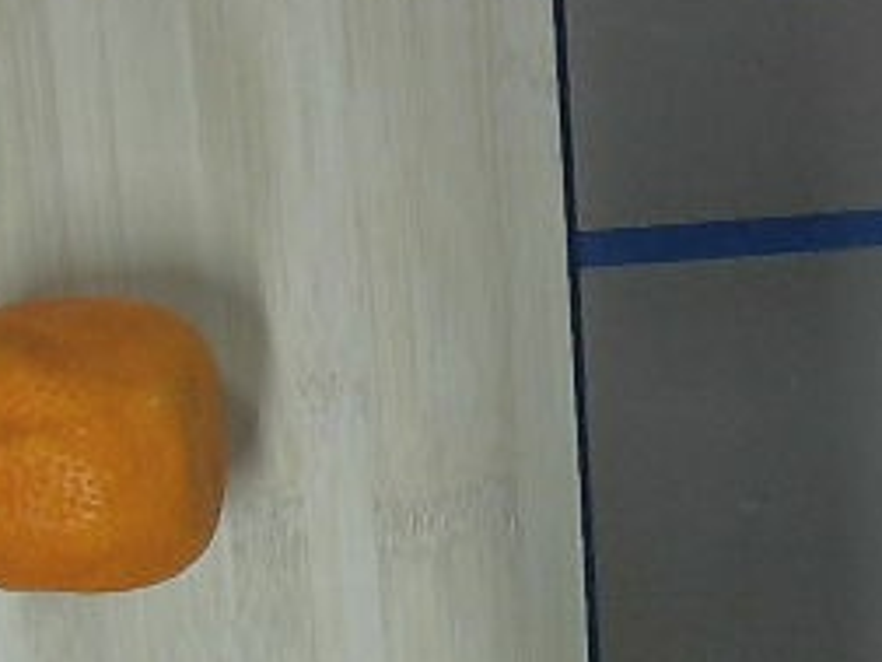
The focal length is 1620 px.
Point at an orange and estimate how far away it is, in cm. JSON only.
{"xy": [64, 443], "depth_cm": 36.1}
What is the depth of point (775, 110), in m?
0.429
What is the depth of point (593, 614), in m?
0.447
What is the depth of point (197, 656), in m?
0.431
